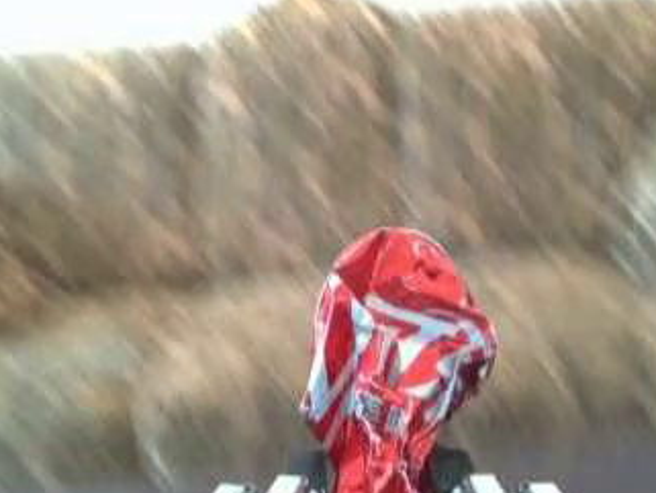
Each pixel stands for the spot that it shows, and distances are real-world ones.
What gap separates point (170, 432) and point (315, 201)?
696mm

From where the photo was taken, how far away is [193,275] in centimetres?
175.5

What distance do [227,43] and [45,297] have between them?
0.675 metres

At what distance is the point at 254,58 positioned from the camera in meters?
1.766

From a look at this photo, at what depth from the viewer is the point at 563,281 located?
1.543 meters

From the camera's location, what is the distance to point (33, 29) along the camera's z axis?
2.023 meters

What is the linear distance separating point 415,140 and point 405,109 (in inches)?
2.65

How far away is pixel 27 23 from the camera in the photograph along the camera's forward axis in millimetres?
2022

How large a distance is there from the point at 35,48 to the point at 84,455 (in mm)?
964

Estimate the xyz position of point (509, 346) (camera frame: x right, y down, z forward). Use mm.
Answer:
(340, 140, 1241)

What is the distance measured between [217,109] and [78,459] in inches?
32.28

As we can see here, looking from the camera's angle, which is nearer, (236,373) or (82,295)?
(236,373)

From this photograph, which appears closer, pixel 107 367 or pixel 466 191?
pixel 107 367

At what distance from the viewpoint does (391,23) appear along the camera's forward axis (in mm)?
1788

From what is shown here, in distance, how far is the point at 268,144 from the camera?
69.11 inches

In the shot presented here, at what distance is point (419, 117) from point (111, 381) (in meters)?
0.921

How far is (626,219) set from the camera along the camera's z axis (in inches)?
64.99

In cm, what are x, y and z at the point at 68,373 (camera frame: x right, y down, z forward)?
(-50.8, 18.5, 129.6)

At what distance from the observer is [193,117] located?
69.97 inches

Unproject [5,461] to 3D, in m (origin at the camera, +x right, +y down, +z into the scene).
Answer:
(-0.587, 0.292, 1.199)
